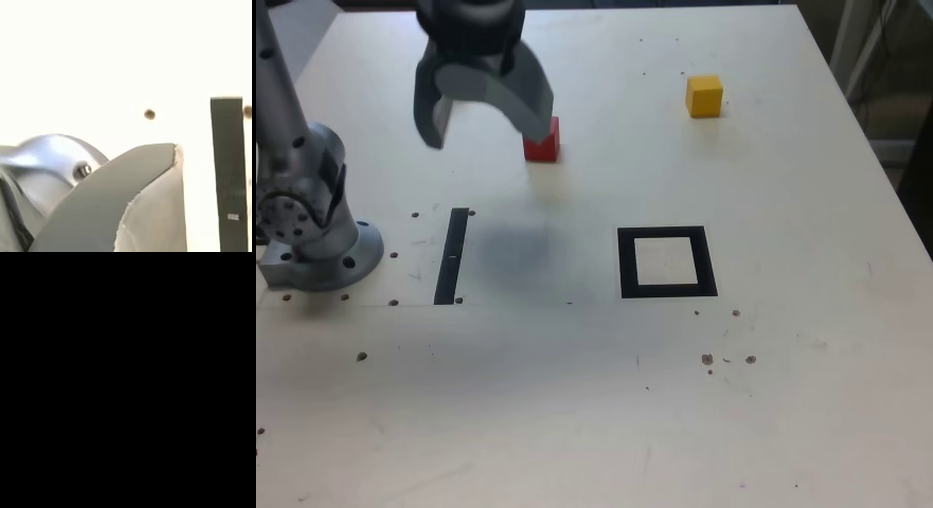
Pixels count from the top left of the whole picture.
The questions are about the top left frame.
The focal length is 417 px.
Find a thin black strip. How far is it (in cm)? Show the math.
Pixel: (230, 197)
Edge pixels: (217, 199), (245, 197)
Size in pixels = sqrt((245 - 217)**2 + (199 - 197)**2) = 28 px
True size ~ 1.9 cm
Distance = focal length * true size / size in pixels = 417 * 1.9 / 28 = 28.3 cm
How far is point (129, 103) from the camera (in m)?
0.27
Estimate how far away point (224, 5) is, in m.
0.23
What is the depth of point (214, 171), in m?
0.27
